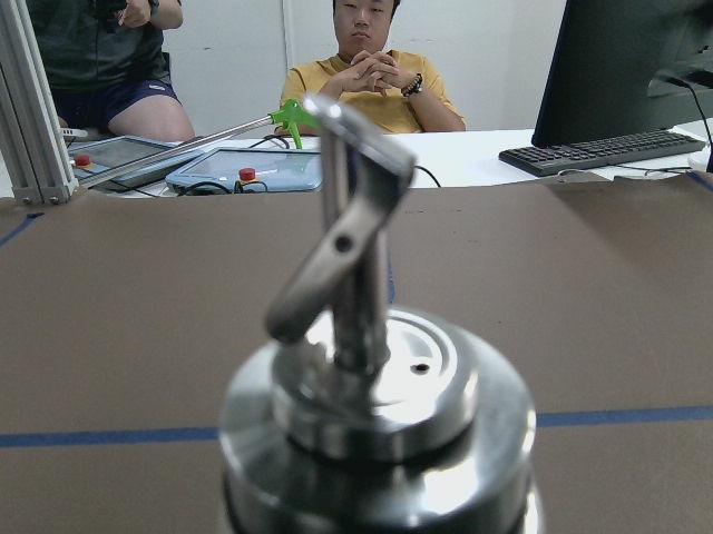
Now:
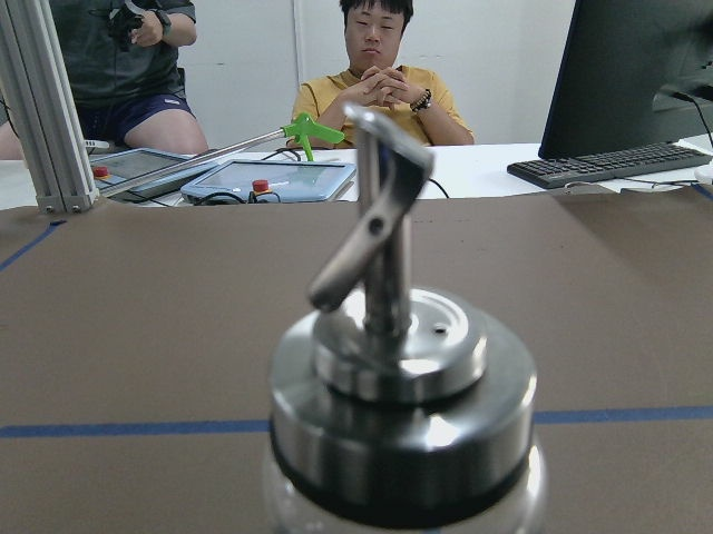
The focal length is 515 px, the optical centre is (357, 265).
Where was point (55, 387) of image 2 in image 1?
[27, 392]
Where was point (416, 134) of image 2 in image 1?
[406, 121]
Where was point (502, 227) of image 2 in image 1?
[495, 217]
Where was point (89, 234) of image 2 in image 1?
[68, 227]
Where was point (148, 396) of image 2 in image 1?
[126, 401]
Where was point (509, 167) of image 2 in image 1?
[501, 154]
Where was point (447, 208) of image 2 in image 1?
[438, 198]
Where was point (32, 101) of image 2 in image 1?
[5, 88]
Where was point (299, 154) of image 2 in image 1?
[287, 141]
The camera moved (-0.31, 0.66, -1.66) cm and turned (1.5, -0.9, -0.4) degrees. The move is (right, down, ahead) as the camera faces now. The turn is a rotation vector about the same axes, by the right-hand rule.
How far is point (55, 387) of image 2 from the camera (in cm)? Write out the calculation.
Same point in image 1: (27, 392)
Lens distortion: small
With the camera's turn undone = (27, 392) rotated by (-1.5, 0.9, 0.4) degrees = (35, 403)
Disparity in x = 35 - 55 = -20 px
Pixels from centre = 35 - 357 = -322 px
Depth = (focal length * move right - pixels from centre * move ahead) / disparity = (515 * (-0.31) - (-322) * (-1.66)) / (-20) = (-159.65 - 534.52) / (-20) = -694.17 / (-20) = 34.7 cm
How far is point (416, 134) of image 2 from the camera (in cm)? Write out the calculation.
Same point in image 1: (406, 121)
Lens distortion: small
With the camera's turn undone = (406, 121) rotated by (-1.5, 0.9, 0.4) degrees = (415, 136)
Disparity in y = 136 - 134 = 2 px, too small to triangulate
Estimated depth ~ 152.3 cm
